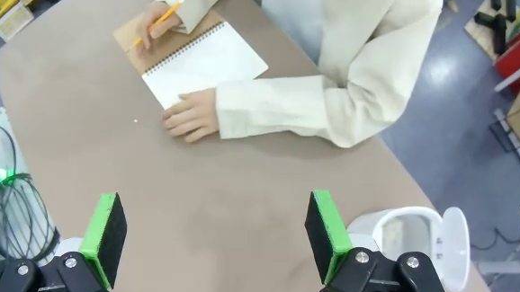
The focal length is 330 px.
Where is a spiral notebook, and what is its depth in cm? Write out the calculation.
Pixel: (199, 60)
Edges: (135, 68), (237, 33)
Apparent size = √((237 - 135)² + (68 - 33)²) = 108 px
Real size ≈ 21.9 cm
Depth = focal length × real size / apparent size = 330 × 21.9 / 108 = 66.9 cm
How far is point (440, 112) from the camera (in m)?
1.538
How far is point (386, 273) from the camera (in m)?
0.089
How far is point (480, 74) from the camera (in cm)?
161.7
